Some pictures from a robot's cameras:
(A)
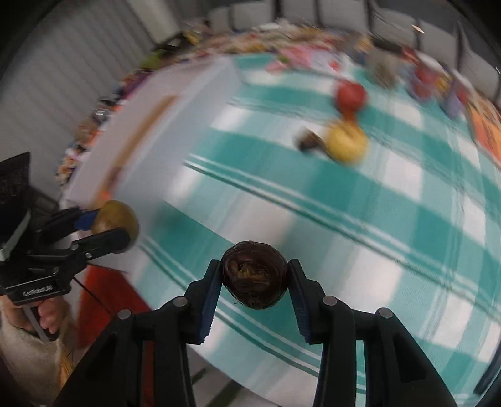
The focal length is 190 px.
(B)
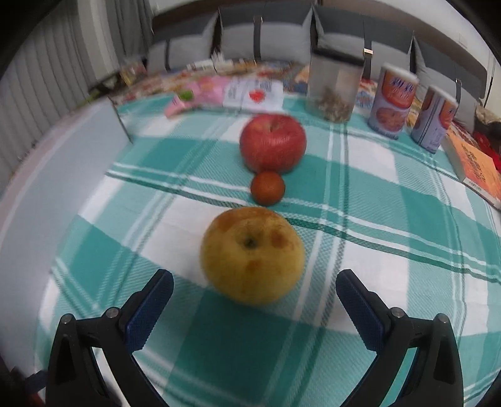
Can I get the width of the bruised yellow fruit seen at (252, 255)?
2.5 inches.

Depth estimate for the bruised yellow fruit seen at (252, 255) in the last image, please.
3.9 inches.

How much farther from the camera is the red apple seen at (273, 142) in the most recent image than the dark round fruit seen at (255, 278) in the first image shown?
2.2 inches.

